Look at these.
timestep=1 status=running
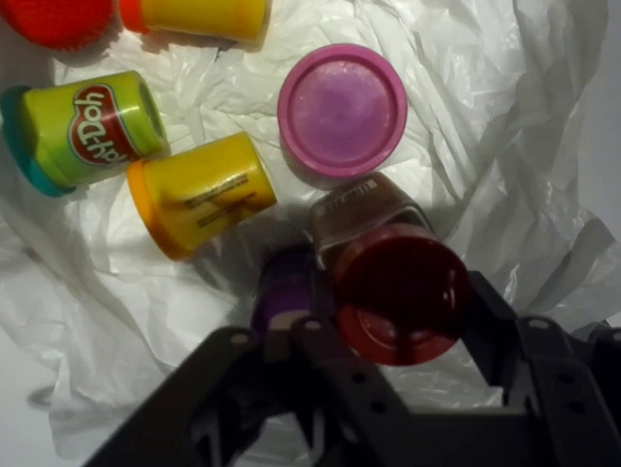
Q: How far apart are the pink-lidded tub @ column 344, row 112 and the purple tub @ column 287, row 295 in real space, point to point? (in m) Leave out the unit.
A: 0.081
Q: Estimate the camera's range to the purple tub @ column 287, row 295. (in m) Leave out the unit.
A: 0.212
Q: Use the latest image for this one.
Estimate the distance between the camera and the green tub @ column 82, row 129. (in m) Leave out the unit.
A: 0.205
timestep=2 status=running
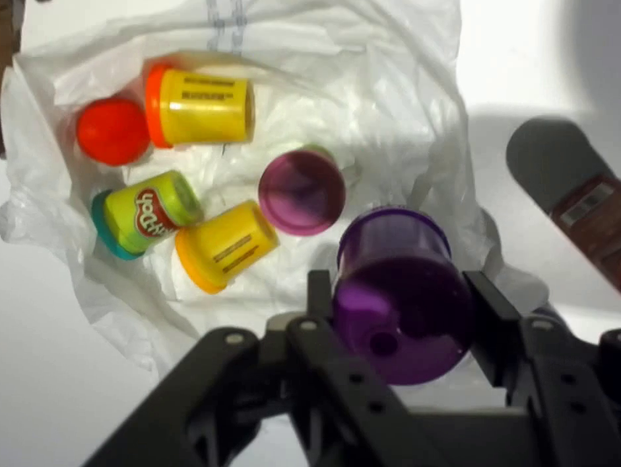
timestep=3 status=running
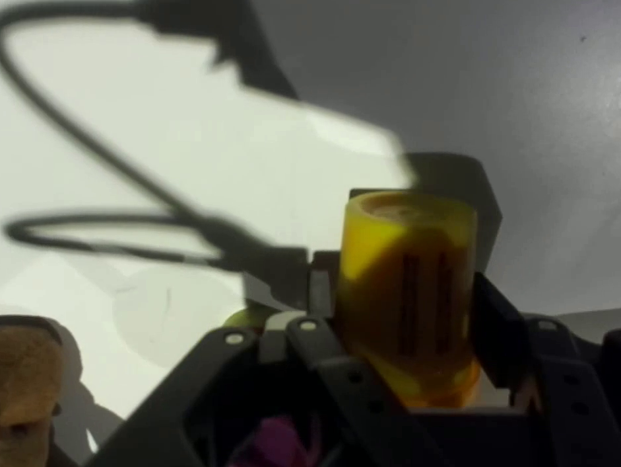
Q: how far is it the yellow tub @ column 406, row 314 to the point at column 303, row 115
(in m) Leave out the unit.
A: 0.068
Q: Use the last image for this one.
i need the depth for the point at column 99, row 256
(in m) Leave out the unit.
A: 0.184
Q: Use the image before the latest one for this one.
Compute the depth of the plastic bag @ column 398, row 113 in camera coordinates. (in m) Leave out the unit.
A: 0.278
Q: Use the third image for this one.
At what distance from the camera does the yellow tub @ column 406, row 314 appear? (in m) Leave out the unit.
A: 0.132
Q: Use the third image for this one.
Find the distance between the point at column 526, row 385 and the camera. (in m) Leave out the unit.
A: 0.107
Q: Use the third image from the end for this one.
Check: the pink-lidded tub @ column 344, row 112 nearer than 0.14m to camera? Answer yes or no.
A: No.
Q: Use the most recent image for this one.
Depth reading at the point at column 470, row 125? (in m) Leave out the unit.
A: 0.149
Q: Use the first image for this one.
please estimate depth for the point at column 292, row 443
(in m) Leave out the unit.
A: 0.259
